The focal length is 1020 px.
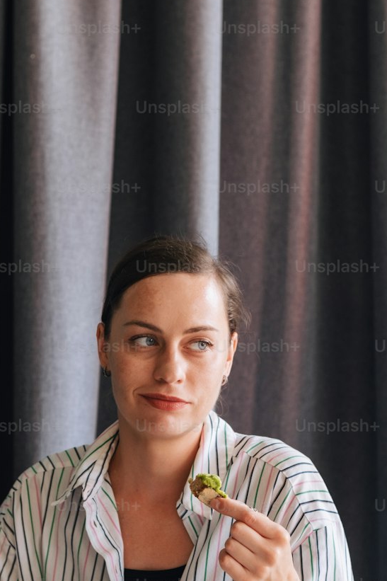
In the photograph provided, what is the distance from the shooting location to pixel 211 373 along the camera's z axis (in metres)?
1.45

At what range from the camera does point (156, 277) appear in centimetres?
148

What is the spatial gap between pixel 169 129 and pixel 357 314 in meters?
0.60

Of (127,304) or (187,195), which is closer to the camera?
(127,304)

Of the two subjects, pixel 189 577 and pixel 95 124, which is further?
pixel 95 124

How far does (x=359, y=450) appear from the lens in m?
2.30

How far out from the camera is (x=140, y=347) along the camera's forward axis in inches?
57.2

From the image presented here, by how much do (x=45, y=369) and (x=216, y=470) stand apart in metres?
0.61

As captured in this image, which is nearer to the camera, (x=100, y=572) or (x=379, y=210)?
(x=100, y=572)

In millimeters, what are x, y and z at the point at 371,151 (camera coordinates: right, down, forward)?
(390, -303, 2257)

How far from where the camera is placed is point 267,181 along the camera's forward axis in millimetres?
2261

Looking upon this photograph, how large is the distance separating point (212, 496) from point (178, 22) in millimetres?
1165

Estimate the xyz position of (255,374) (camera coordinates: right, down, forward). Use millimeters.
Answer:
(137, 183, 2225)

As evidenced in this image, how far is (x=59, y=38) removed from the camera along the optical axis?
6.67 ft

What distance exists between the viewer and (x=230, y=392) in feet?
7.18

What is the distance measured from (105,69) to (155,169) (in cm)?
23

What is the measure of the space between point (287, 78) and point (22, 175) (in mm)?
636

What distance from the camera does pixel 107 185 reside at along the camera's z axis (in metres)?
2.08

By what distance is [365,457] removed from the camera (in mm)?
2293

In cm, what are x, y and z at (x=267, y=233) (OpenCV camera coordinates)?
(16, -12, 226)

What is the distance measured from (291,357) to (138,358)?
33.5 inches
